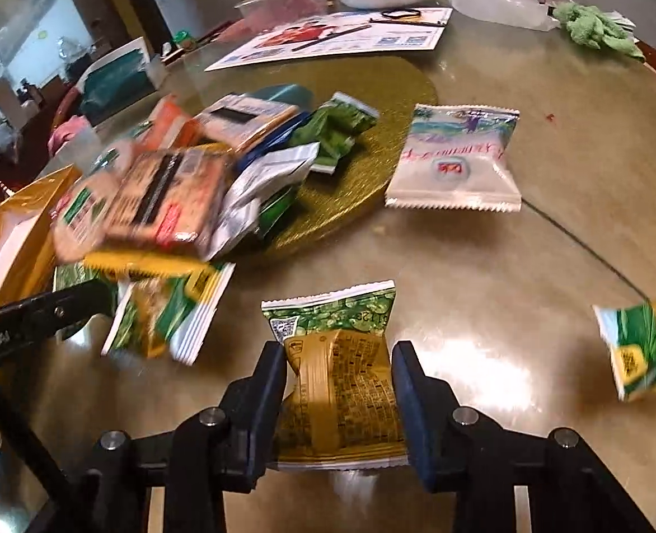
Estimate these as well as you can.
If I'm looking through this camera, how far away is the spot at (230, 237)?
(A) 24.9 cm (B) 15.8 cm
B
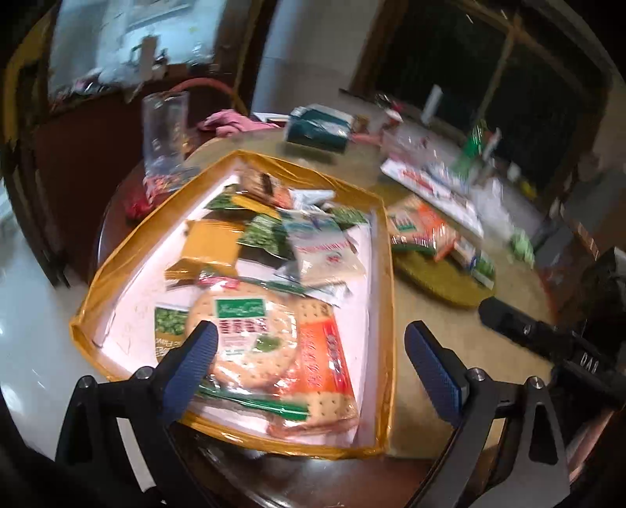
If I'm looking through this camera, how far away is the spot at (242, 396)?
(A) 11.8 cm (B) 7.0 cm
A
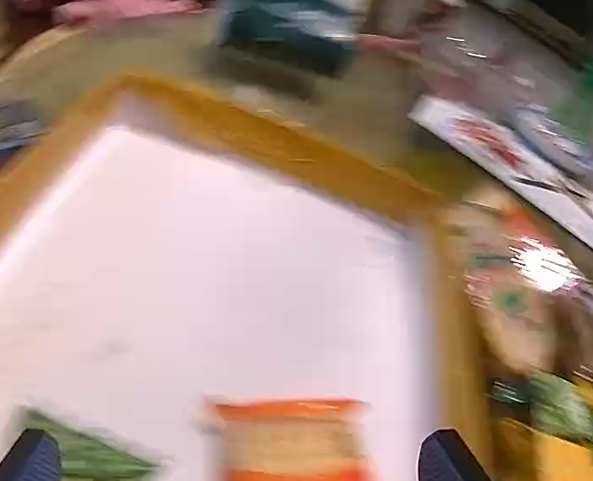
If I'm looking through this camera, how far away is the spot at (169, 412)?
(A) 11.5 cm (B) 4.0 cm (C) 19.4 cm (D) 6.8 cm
C
